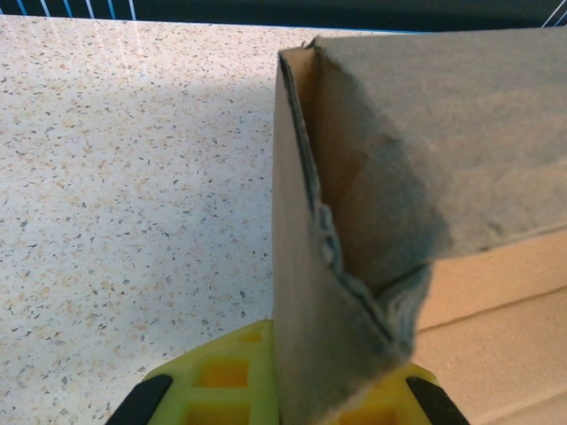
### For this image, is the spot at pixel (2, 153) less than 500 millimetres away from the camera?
Yep

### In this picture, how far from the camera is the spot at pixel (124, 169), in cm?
23.6 centimetres from the camera.

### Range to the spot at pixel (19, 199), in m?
It's about 0.212 metres away.

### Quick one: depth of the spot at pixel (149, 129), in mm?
About 256 millimetres.

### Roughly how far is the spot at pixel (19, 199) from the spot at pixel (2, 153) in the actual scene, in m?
Best guess: 0.040 metres.

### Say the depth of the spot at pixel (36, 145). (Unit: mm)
233 millimetres.

